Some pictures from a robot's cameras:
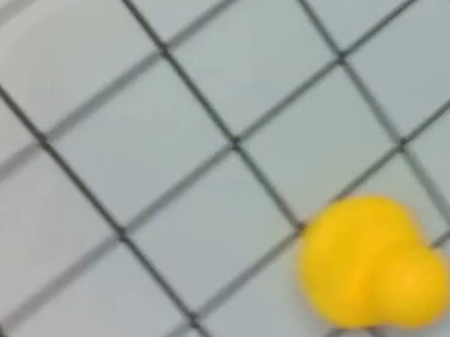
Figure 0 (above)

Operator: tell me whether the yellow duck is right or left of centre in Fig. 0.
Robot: Right
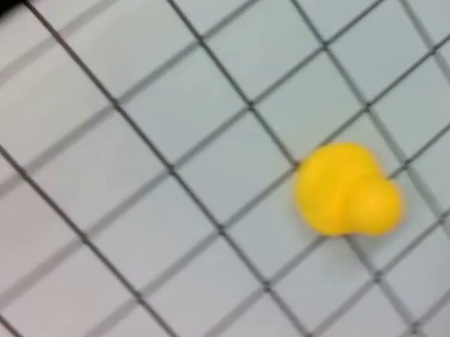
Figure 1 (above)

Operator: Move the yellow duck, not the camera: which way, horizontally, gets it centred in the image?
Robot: Left
